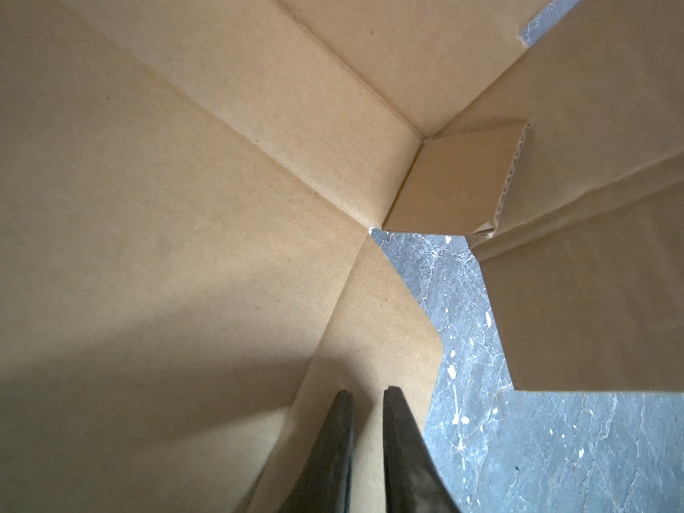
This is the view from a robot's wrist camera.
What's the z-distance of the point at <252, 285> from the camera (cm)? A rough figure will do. 10 cm
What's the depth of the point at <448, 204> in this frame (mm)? 97 mm
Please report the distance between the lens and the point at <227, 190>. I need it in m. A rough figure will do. 0.09 m
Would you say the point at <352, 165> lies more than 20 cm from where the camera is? No
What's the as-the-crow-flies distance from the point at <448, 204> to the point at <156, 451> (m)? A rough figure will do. 0.11 m
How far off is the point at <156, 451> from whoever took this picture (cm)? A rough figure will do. 8 cm
